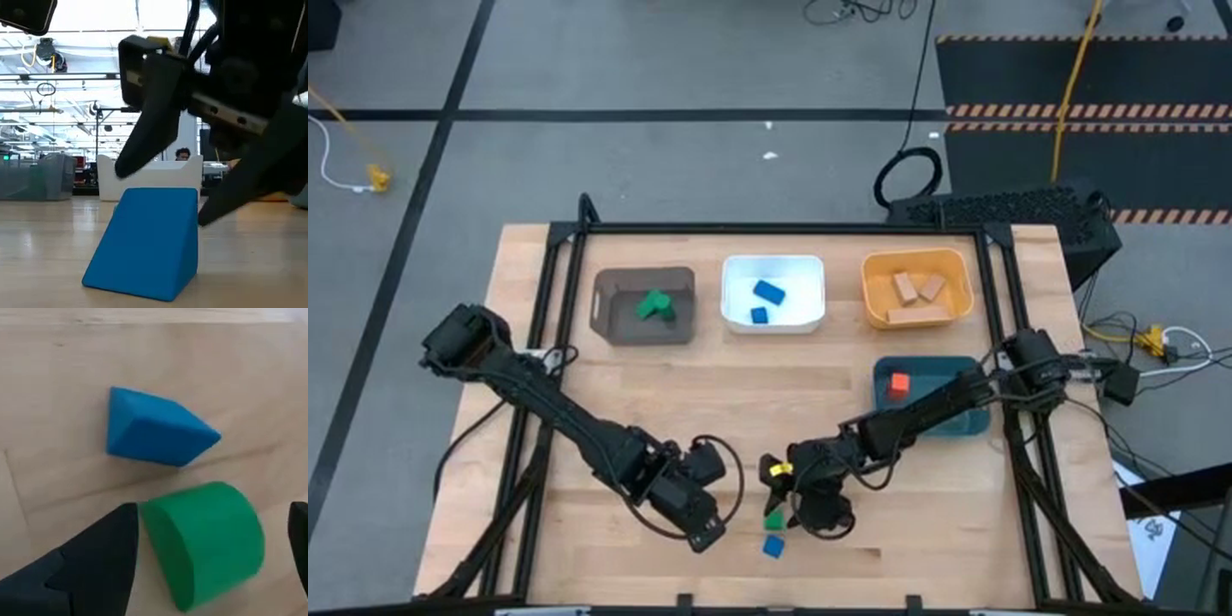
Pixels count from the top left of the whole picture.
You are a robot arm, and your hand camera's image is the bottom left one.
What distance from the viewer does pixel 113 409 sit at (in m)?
0.13

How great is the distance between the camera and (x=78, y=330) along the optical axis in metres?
0.14

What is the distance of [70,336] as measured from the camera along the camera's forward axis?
0.14 meters

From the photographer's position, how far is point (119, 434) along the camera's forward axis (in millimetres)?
117

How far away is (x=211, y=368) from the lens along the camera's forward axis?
0.16 metres

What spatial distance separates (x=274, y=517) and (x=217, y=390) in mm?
60

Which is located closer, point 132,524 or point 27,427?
point 132,524

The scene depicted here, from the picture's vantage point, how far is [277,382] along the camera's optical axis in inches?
7.07

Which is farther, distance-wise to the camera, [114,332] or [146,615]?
[114,332]

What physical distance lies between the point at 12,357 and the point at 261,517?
0.11 meters

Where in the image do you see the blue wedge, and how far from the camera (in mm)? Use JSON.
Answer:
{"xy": [154, 430], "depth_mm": 113}

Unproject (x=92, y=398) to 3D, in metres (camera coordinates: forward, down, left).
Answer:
(0.133, -0.023, 0.022)

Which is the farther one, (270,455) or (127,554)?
(270,455)

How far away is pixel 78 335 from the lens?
141 mm

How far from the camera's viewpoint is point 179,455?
0.418 ft

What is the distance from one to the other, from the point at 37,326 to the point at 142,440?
6.0cm

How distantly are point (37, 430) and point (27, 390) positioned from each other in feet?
0.05

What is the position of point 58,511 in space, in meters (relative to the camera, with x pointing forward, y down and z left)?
(0.114, 0.015, 0.029)
